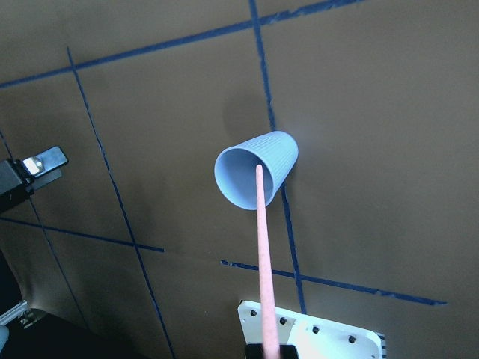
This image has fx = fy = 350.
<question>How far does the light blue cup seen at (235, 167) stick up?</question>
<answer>4.2 inches</answer>
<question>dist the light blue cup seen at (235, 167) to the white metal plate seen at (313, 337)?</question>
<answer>13.2 inches</answer>
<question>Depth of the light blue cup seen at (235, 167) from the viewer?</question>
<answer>18.0 inches</answer>
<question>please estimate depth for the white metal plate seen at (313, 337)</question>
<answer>22.9 inches</answer>
